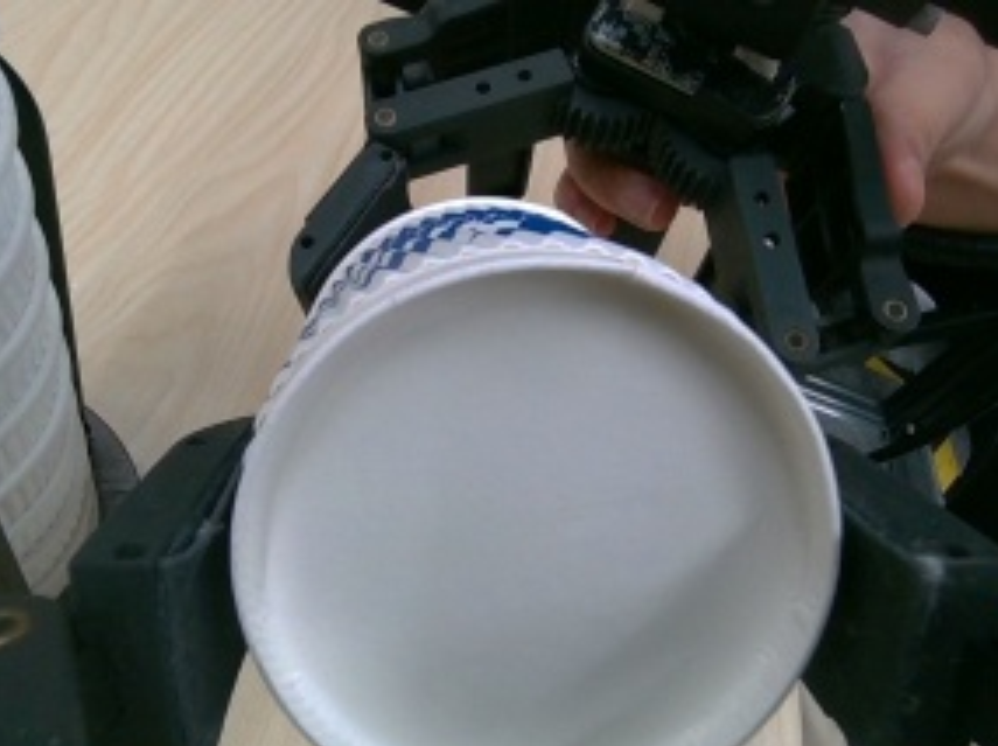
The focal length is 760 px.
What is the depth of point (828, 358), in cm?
15.9
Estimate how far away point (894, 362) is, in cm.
153.8
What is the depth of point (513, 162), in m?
0.184
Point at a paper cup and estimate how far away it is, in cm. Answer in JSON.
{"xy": [537, 551], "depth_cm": 8.0}
